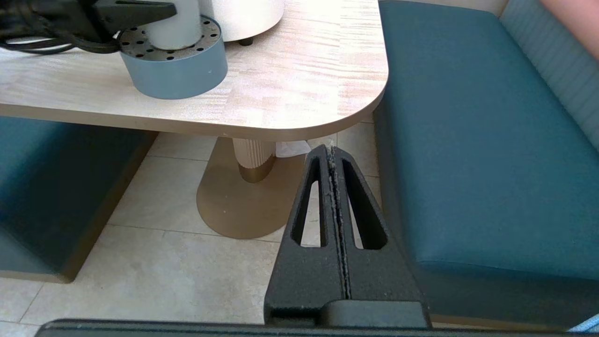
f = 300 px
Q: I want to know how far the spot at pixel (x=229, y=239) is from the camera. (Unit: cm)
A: 102.4cm
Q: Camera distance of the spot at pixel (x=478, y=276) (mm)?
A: 578mm
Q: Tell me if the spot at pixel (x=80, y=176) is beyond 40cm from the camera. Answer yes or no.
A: Yes
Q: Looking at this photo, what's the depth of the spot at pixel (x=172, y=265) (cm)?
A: 95.5cm
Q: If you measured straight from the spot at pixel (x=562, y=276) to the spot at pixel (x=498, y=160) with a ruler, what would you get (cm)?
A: 27.3cm
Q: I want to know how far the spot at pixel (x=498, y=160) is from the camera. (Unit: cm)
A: 70.7cm
